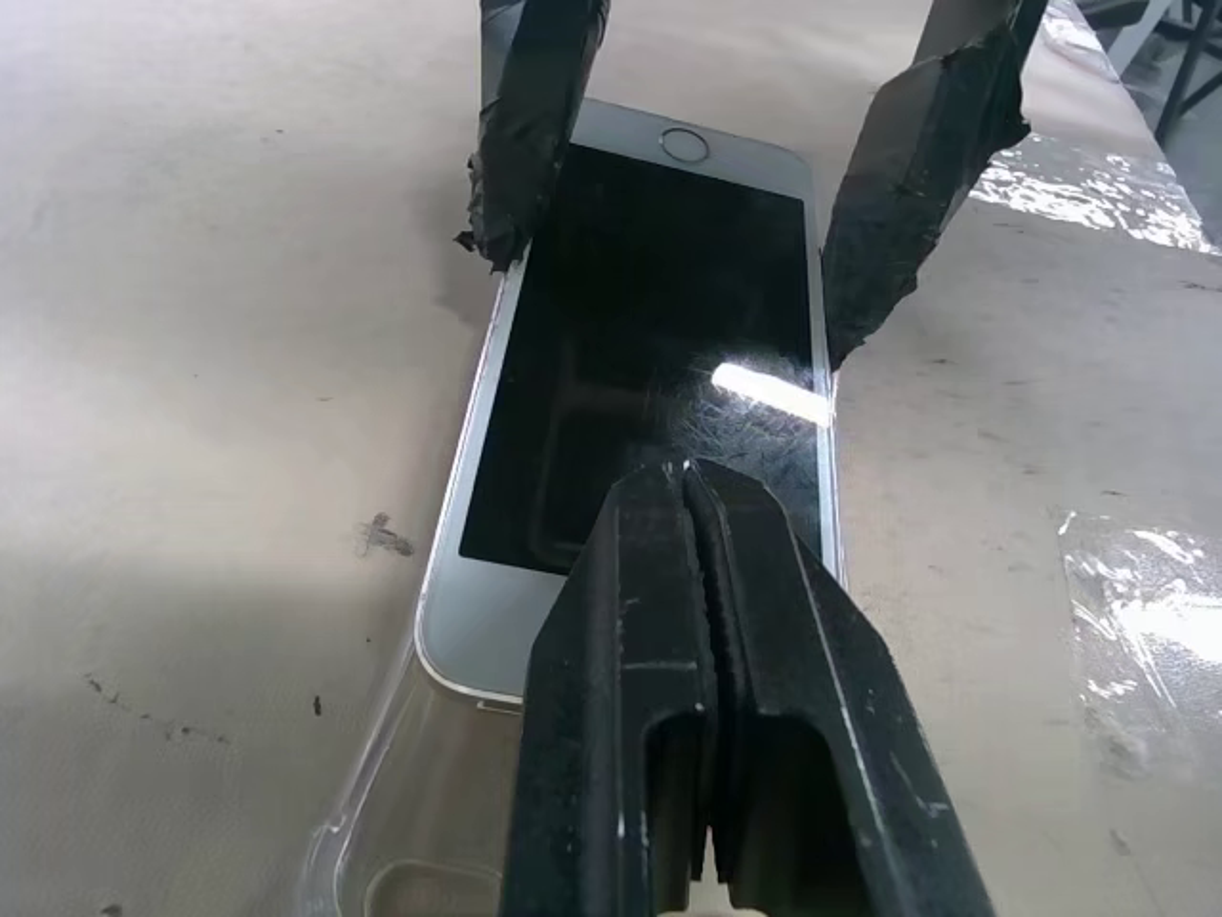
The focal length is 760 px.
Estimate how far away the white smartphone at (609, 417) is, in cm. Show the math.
Real span ≈ 5.4 cm
Endpoints: (476, 383), (833, 474)
Span in the image = sqrt((833 - 476)^2 + (474 - 383)^2) = 368 px
Distance from the camera = focal length * real span / span in the image = 760 * 5.4 / 368 = 11.2 cm
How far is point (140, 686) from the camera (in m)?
0.08
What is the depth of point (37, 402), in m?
0.10
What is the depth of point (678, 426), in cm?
11.3
